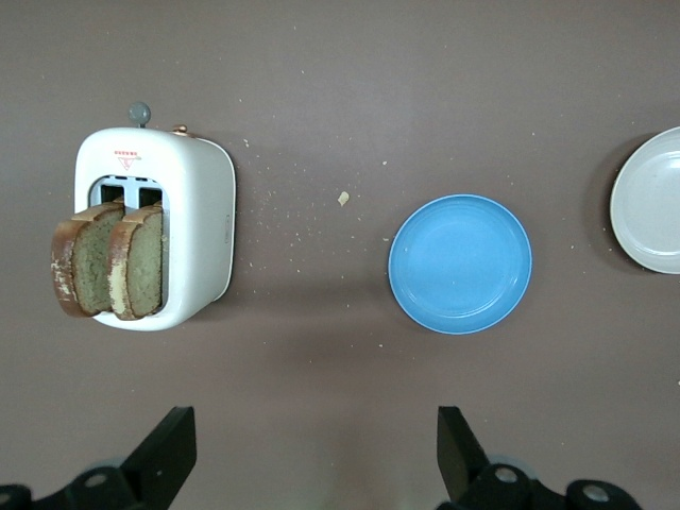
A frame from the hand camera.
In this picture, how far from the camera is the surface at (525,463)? 646 millimeters
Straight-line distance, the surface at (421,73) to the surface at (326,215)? 230 millimeters
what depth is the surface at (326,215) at 590 millimeters
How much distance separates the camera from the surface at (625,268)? 588 millimeters
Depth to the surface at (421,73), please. 551 millimeters
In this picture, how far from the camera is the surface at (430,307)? 602 millimeters
